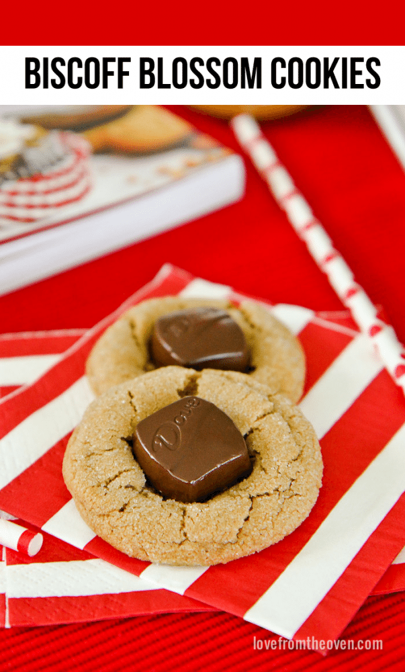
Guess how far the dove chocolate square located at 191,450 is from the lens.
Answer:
Looks like 8.8 inches.
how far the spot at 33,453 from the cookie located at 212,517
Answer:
Approximately 2.3 inches.
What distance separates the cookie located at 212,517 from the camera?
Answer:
Roughly 8.7 inches from the viewpoint.
